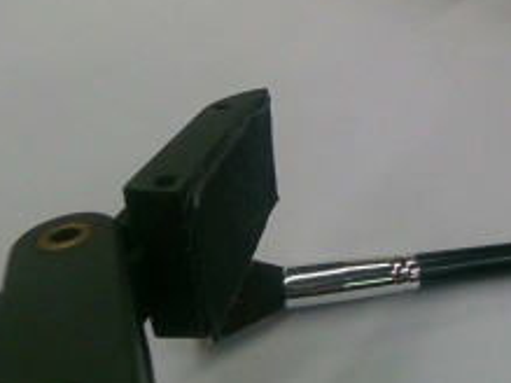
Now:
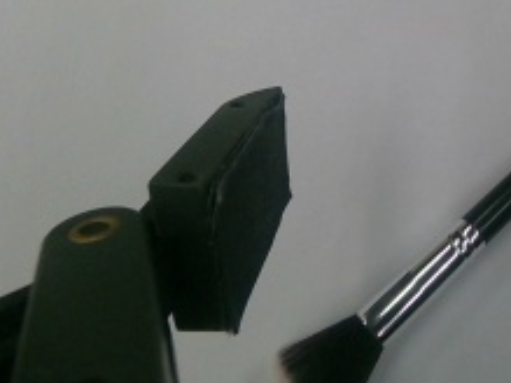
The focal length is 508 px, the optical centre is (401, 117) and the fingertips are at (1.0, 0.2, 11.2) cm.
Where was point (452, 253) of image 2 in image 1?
[387, 271]
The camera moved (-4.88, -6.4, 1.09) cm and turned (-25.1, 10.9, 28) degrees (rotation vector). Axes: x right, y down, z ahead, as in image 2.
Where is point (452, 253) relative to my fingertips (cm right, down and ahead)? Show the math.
Same point in image 1: (387, 271)
Lens distortion: small
With the camera's turn undone = (387, 271) rotated by (25.1, -10.9, -28) degrees = (313, 64)
Disparity in y = 64 - 253 = -189 px
Pixels from centre = 64 - 117 = -53 px
Depth = (focal length · move down - pixels from centre · move ahead) / disparity = (508 · (-6.4) - (-53) · 1.09) / (-189) = (-3251.2 - (-57.77)) / (-189) = -3193.43 / (-189) = 16.9 cm
Right of the camera = (x - centre x) · depth / focal length = (452 - 401) · 16.9 / 508 = 1.7 cm
Down from the camera = (y - centre y) · depth / focal length = (253 - 117) · 16.9 / 508 = 4.5 cm
From the fingertips = (right, down, depth) - fingertips = (1.7, 4.5, 16.9) - (1.0, 0.2, 11.2) = (0.7, 4.3, 5.7) cm
Between the fingers? no
